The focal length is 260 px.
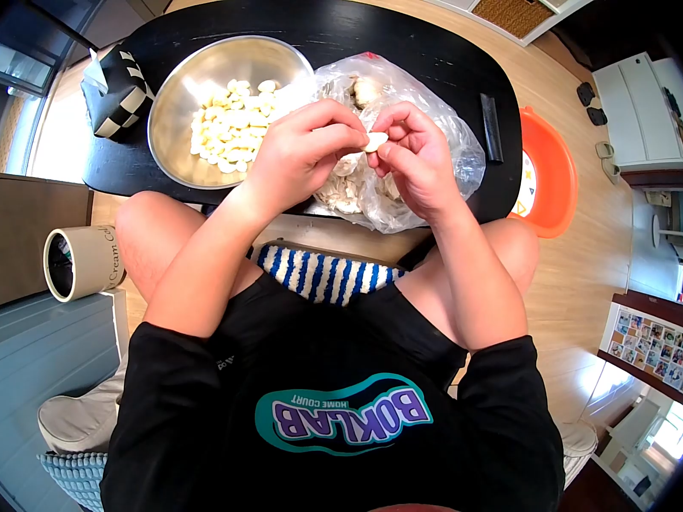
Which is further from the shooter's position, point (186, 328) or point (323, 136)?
point (186, 328)

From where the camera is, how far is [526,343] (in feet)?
0.916

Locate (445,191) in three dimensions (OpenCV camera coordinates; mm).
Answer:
(98, -61, 230)

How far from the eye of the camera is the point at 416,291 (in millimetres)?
425

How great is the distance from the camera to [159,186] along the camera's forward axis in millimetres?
365

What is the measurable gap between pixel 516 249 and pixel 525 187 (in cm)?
49.7

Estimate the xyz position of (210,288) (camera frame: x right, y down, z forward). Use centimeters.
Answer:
(-13.9, 3.4, 25.3)

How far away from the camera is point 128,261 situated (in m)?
0.275

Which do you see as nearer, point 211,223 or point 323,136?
point 323,136

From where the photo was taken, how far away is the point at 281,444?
0.594ft

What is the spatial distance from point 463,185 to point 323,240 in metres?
0.515

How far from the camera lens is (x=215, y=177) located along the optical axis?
390mm

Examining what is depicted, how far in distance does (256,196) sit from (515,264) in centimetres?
35.9

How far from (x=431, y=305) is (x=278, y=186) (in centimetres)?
29.2

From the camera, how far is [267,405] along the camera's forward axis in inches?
8.70

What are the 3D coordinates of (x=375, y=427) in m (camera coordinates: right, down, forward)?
(0.039, 0.182, 0.236)

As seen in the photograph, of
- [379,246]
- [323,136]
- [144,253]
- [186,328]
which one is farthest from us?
[379,246]

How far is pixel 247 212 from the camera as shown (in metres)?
0.237

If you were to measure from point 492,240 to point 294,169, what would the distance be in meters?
0.303

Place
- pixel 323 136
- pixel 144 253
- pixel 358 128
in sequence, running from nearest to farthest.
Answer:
pixel 323 136
pixel 358 128
pixel 144 253

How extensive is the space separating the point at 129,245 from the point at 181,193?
149 millimetres

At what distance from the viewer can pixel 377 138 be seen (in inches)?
9.11

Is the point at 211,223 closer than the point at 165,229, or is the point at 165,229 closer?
the point at 211,223
